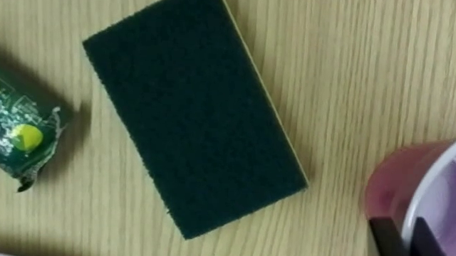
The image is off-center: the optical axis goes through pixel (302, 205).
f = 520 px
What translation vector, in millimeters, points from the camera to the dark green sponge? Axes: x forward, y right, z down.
(249, -63, -68)

